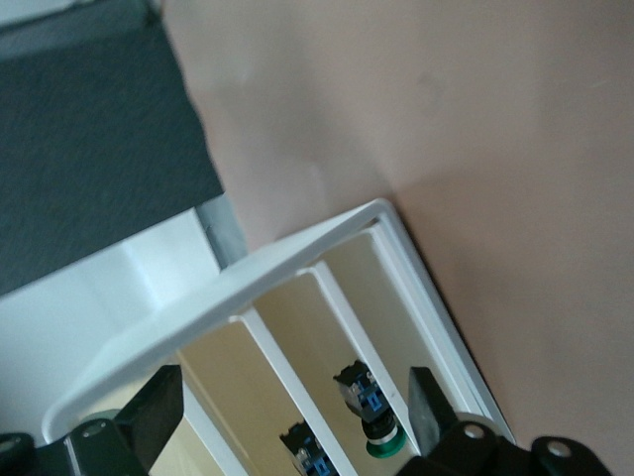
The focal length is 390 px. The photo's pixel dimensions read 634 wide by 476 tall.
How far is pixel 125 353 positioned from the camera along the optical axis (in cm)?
28.9

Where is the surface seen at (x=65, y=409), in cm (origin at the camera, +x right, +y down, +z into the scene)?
(-15.6, 10.2, 23.3)

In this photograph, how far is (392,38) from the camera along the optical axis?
0.855 feet

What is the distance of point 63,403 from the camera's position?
237mm

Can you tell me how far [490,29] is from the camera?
0.21 metres

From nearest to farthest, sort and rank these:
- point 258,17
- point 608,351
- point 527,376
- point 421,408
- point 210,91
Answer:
1. point 421,408
2. point 608,351
3. point 527,376
4. point 258,17
5. point 210,91

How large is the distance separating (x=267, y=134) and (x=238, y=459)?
0.35 meters

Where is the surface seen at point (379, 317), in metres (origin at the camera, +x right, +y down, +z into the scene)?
(0.054, 0.068, 0.347)

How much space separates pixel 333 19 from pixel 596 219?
0.760ft

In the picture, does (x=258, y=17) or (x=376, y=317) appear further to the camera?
(x=258, y=17)

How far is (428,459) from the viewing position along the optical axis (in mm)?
87

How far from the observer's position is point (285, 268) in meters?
0.29

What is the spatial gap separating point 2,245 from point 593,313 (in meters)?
2.77

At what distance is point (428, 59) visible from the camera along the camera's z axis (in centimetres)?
24.6

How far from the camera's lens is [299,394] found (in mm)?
290

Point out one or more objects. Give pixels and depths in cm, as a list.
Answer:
- green-capped button (381, 447): 33.7 cm
- drawer (287, 368): 28.7 cm

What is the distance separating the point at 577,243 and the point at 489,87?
0.345 feet

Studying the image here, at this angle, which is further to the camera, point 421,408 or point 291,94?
point 291,94
